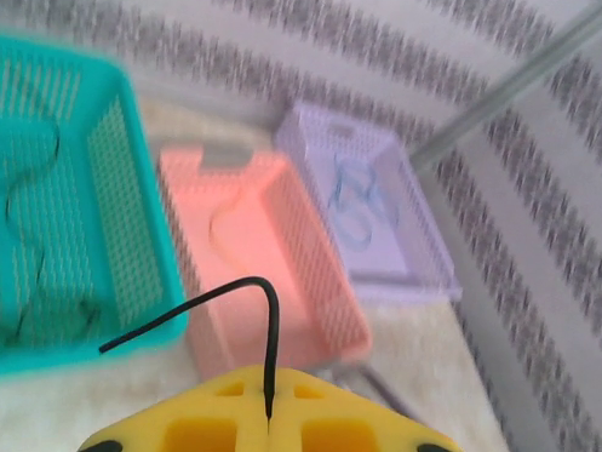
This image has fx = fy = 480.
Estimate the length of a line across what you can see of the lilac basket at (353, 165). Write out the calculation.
Real span ~ 35.8 cm
Opposite edges: (317, 106), (424, 302)
Apparent span = sqrt((424 - 317)**2 + (302 - 106)**2) = 223 px
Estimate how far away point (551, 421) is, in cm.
77.0
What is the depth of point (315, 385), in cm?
8.2
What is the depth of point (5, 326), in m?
0.444
